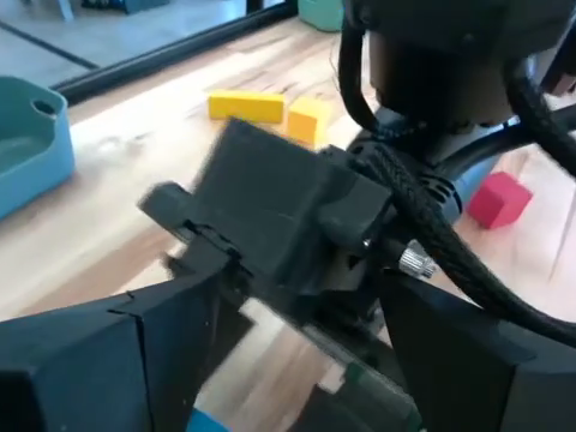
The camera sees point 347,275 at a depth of 4.8 inches.
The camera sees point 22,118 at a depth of 12.8 inches.
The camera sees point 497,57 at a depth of 4.1 inches.
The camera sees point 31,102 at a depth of 12.3 inches.
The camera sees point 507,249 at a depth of 11.7 inches.
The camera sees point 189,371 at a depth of 3.0 inches.
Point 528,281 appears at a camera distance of 10.9 inches.
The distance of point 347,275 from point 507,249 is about 9.0 inches.
